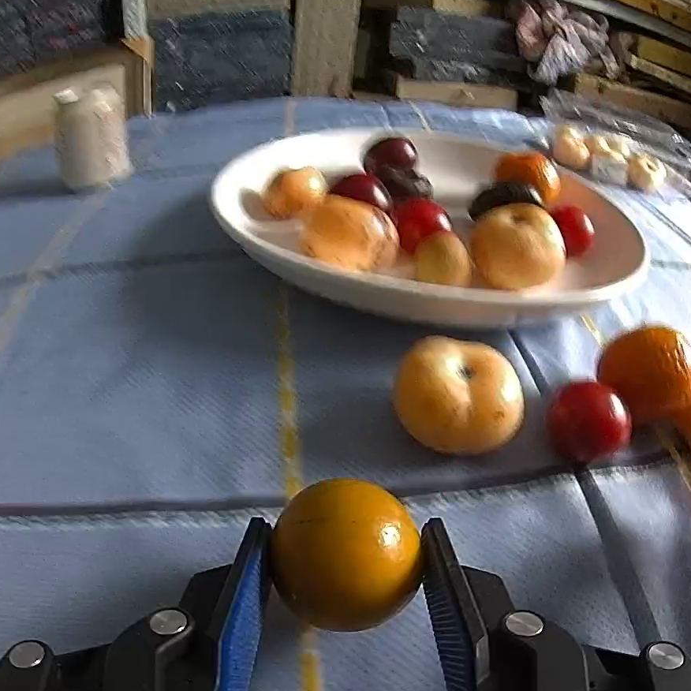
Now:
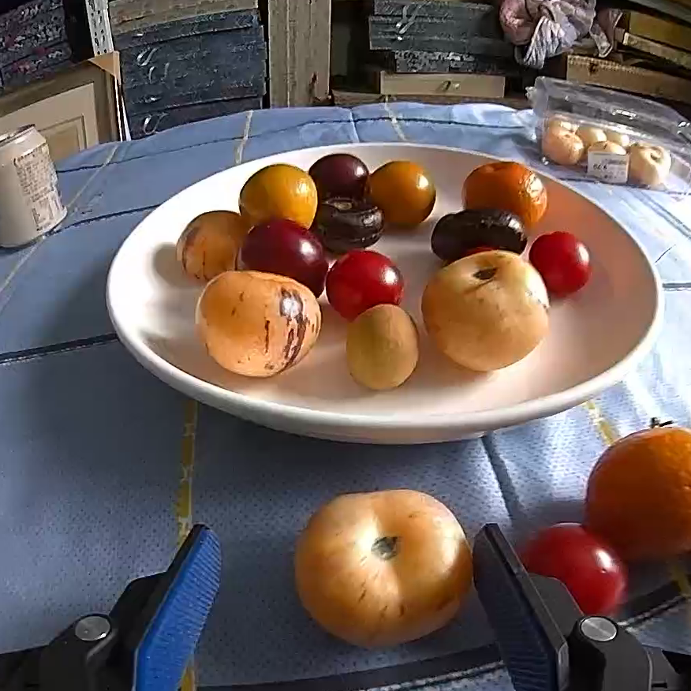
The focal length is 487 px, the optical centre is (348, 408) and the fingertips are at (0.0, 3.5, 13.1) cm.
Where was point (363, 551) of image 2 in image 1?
[450, 371]
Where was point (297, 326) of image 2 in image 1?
[383, 240]
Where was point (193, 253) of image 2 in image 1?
[278, 194]
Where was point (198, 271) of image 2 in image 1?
[279, 209]
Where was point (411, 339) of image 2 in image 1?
[465, 257]
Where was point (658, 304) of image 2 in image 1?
[645, 257]
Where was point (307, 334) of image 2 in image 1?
[388, 247]
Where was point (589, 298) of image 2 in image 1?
[592, 259]
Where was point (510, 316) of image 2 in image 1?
[538, 248]
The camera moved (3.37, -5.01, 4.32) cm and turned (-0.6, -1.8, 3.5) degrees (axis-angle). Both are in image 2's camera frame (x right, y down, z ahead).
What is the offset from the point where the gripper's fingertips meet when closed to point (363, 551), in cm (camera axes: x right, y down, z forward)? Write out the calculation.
Match in image 1: (450, 371)
Lens distortion: small
With the camera's turn undone = (450, 371) rotated by (0.6, 1.8, -3.5) degrees = (464, 359)
Shift in y = 359 − 551 = -192 px
Pixels from centre = 359 − 408 = -49 px
Depth = (focal length × move down − pixels from centre × move ahead) / shift = (487 × (-5.01) − (-49) × 4.32) / (-192) = (-2439.87 − (-211.68)) / (-192) = -2228.19 / (-192) = 11.6 cm
Right of the camera = (x − centre x) × depth / focal length = (363 − 348) × 11.6 / 487 = 0.4 cm
Down from the camera = (y − centre y) × depth / focal length = (551 − 408) × 11.6 / 487 = 3.4 cm
From the fingertips = (right, down, depth) − fingertips = (0.4, 3.4, 11.6) − (0.0, 3.5, 13.1) = (0.4, -0.1, -1.5) cm
If I closed now, would that point be between the fingertips? yes
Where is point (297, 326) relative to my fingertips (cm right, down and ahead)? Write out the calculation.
Match in image 1: (383, 240)
Lens distortion: too large to triangulate
Estimated depth ≈ 15.7 cm
Right of the camera = (x − centre x) × depth / focal length = (297 − 348) × 15.7 / 487 = -1.6 cm
Down from the camera = (y − centre y) × depth / focal length = (326 − 408) × 15.7 / 487 = -2.6 cm
From the fingertips = (right, down, depth) − fingertips = (-1.6, -2.6, 15.7) − (0.0, 3.5, 13.1) = (-1.6, -6.1, 2.6) cm
If I closed now, would that point be between the fingertips? no
